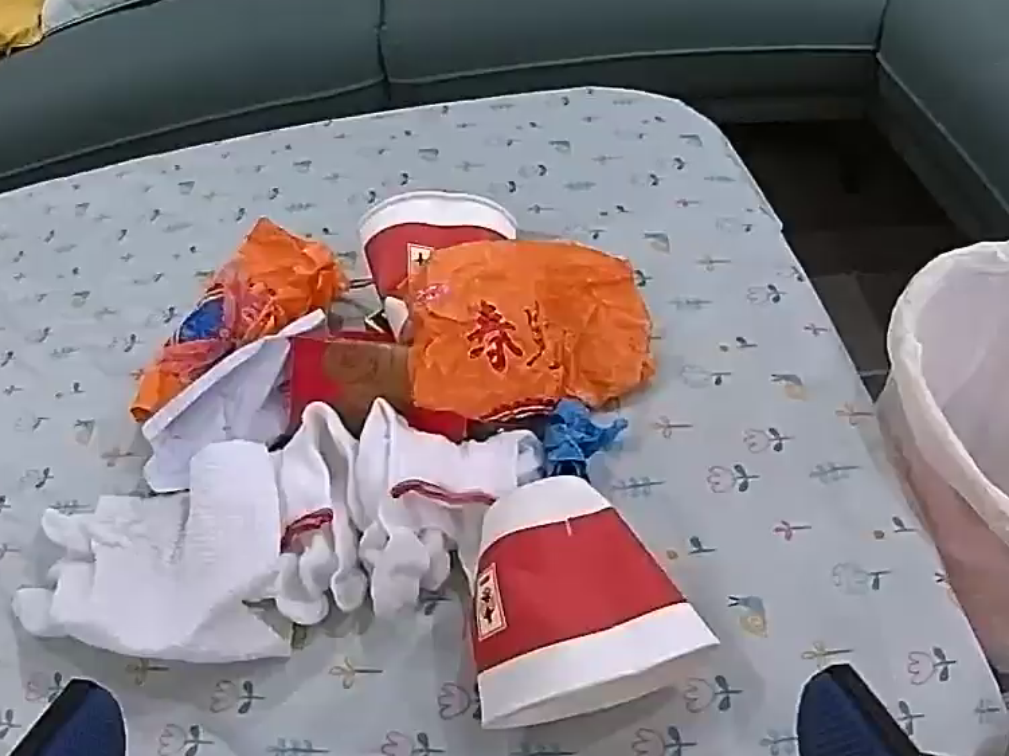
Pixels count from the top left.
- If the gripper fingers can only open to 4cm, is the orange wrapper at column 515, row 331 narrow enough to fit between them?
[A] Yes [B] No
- B
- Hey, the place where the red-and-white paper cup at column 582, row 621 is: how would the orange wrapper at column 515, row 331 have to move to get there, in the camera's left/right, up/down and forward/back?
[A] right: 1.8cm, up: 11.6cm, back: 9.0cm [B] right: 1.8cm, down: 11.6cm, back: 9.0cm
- B
